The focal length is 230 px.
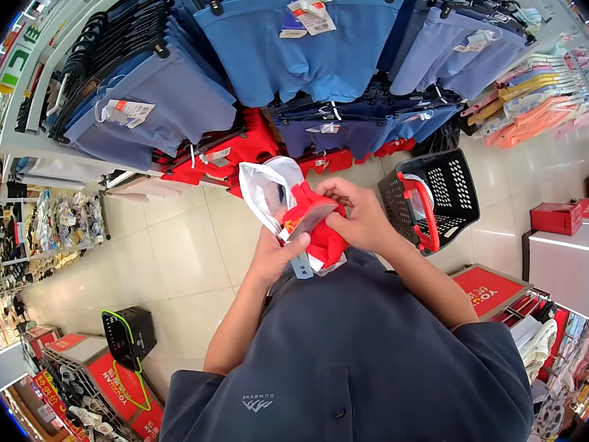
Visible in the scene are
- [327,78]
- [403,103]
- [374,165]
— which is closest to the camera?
[327,78]

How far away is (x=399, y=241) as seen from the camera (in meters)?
0.293

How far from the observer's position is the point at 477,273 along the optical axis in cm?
106.0

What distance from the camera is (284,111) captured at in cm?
55.6

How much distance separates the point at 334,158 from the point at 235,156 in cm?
47.2

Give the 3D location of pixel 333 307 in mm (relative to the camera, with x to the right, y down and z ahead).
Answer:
(54, 121, 299)

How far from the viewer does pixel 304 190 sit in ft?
1.042

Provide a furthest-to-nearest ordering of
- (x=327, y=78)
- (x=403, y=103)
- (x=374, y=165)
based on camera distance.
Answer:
(x=374, y=165), (x=403, y=103), (x=327, y=78)

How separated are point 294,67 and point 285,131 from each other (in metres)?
0.254

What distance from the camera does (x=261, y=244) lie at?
351 millimetres

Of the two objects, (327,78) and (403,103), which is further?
(403,103)

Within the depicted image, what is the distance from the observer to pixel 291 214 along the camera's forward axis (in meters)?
0.323

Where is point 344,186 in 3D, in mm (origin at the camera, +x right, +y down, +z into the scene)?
(66, -47, 298)

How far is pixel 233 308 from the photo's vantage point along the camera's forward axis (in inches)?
13.82

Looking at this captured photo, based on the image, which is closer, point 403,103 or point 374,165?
point 403,103

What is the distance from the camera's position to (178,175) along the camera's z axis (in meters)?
0.658

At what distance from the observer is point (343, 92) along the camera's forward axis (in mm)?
471

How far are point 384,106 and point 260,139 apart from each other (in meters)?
0.383

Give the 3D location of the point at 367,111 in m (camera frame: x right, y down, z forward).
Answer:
(0.209, -0.318, 0.577)

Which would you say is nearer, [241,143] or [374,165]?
[241,143]

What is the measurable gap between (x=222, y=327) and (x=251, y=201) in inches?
8.71

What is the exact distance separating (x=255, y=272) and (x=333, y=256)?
0.123 metres

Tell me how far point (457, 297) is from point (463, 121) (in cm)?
140.8
